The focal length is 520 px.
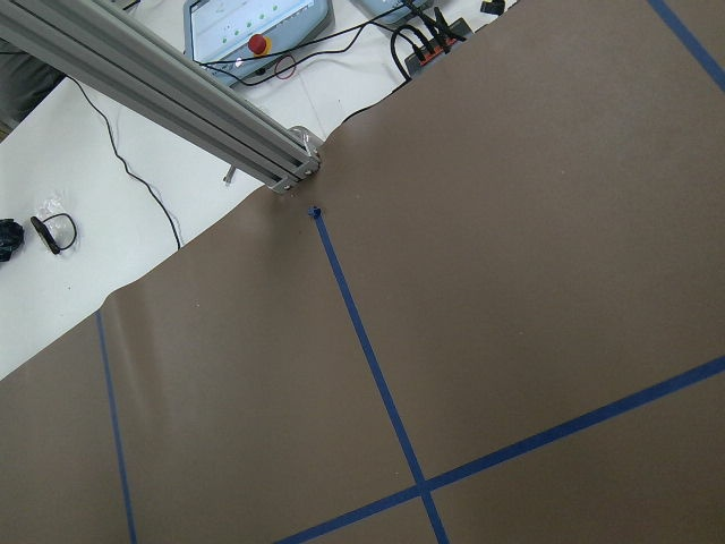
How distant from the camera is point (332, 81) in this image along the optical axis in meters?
0.795

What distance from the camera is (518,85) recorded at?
1.741 ft

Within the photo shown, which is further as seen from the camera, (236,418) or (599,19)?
(236,418)

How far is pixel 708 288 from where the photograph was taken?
0.414 meters

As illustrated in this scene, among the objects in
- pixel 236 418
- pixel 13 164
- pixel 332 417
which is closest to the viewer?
pixel 332 417

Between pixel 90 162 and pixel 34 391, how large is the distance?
1.583ft

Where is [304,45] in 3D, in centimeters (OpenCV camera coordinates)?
(-9.4, -35.5, 82.8)

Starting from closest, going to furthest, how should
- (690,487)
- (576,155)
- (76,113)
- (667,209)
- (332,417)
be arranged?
(690,487) → (667,209) → (576,155) → (332,417) → (76,113)

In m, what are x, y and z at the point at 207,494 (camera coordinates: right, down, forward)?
(-0.183, 0.264, 0.615)

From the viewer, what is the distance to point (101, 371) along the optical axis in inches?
29.77

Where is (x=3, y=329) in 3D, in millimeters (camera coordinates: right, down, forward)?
(-759, 124, 1101)

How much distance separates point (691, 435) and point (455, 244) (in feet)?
0.836

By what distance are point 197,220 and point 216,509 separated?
0.464 metres

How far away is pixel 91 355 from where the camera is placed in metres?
0.775

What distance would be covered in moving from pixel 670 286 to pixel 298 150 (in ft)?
1.286

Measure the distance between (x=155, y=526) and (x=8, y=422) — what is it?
0.384m

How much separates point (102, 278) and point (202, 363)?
1.403ft

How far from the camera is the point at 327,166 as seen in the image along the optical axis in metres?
0.627

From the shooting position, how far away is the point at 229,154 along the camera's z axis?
0.555 m

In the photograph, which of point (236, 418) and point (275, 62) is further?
point (275, 62)

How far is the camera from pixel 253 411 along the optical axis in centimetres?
60.9

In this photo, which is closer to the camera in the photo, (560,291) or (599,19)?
(560,291)

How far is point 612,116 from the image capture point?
1.573 ft
